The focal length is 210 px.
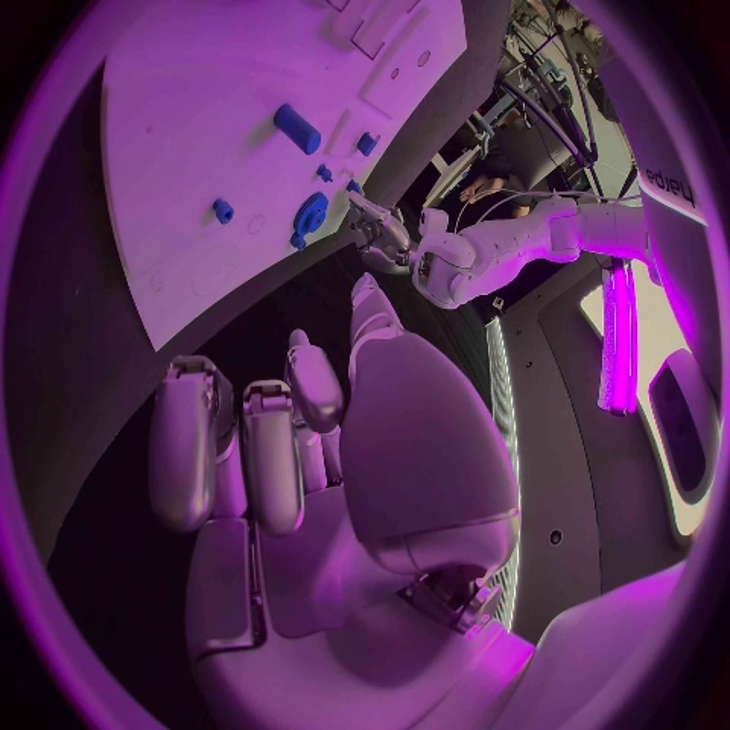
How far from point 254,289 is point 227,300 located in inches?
2.55

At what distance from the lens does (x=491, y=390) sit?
1.760 metres

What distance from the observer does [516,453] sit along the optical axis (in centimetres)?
118.0

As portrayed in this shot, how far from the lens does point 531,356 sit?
1541 mm

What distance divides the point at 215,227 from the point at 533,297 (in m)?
2.965

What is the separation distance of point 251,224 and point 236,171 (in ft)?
0.261

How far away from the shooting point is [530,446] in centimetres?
112.0

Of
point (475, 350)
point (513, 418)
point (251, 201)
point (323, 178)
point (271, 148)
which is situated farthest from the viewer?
point (475, 350)

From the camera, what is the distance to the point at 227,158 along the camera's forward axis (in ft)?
0.315

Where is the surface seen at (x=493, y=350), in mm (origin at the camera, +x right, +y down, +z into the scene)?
(1545, -131, 2075)

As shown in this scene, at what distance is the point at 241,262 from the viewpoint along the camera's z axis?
0.219 metres

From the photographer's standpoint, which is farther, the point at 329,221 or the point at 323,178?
the point at 329,221

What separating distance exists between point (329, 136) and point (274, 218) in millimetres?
101

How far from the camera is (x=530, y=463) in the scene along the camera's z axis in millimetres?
1055

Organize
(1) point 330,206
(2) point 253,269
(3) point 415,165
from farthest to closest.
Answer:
(3) point 415,165 > (1) point 330,206 > (2) point 253,269

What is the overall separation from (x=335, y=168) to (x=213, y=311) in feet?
0.768

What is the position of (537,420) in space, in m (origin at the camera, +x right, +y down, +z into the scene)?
(1.333, 0.336, 1.174)

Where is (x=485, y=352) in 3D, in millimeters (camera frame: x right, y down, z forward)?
(1468, -118, 2125)

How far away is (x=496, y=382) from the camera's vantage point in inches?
69.36

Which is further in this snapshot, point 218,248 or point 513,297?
point 513,297

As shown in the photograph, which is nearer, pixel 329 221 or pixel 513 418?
pixel 329 221

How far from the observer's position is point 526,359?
61.83 inches

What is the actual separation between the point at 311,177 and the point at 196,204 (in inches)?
6.07
